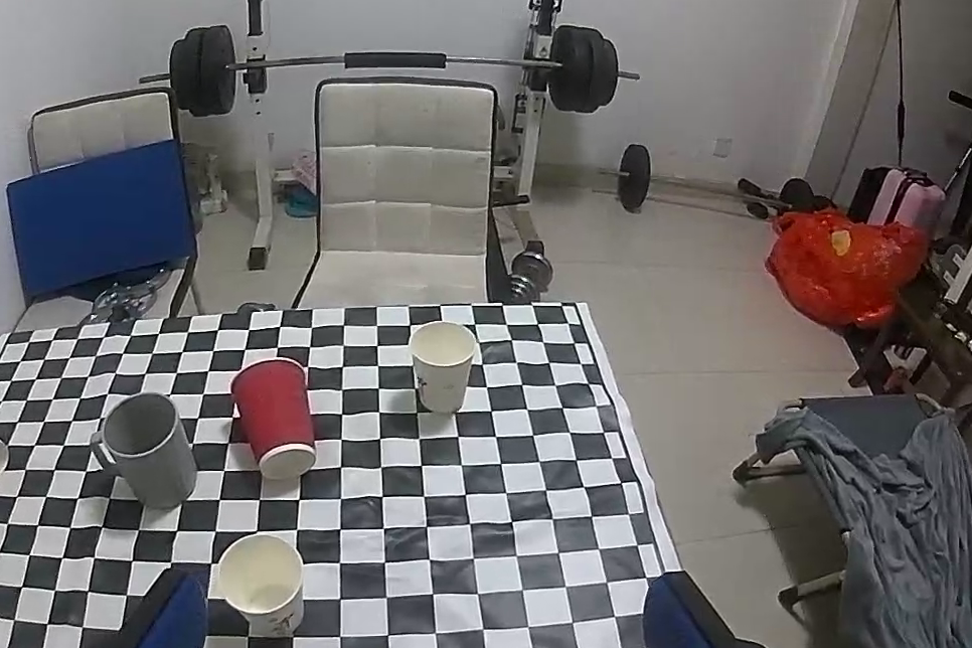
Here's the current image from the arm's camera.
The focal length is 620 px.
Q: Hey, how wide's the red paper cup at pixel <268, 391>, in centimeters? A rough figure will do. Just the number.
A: 8
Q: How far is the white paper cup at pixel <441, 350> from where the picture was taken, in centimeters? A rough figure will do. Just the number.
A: 69
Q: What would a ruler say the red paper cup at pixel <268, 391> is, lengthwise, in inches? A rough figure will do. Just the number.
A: 5
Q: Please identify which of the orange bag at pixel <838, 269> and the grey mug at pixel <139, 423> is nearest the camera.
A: grey mug
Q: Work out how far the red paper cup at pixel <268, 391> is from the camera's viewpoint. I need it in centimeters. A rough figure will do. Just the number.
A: 65
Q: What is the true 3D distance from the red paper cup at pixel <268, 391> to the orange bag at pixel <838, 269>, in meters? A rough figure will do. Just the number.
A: 2.18
